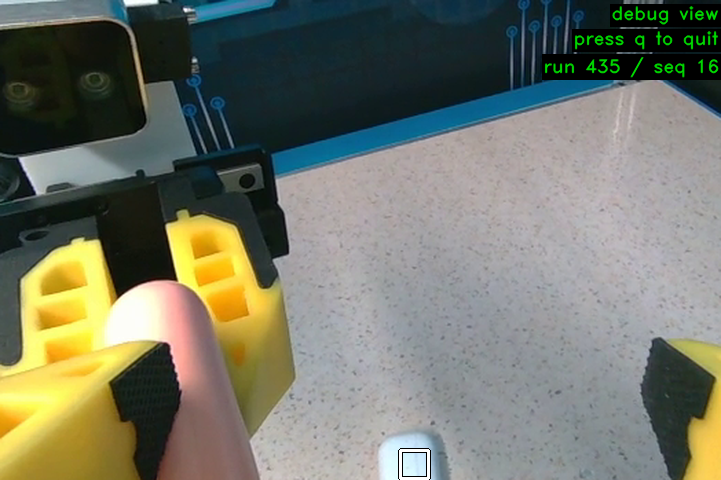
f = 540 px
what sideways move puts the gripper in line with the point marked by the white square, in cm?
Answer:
0.8 right
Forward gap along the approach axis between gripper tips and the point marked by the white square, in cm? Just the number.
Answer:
18.2
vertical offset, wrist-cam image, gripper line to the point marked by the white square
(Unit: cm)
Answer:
28.8 down
